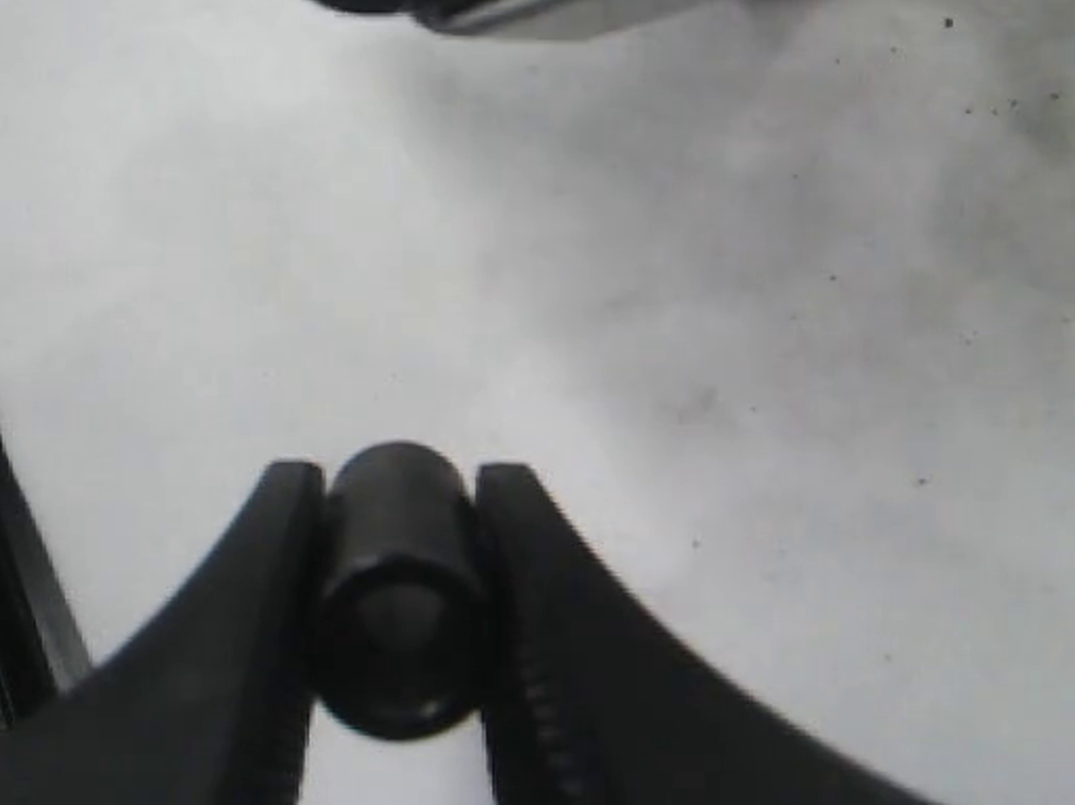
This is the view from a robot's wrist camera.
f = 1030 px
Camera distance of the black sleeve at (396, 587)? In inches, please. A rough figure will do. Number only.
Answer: 4
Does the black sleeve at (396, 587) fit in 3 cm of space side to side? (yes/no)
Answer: yes
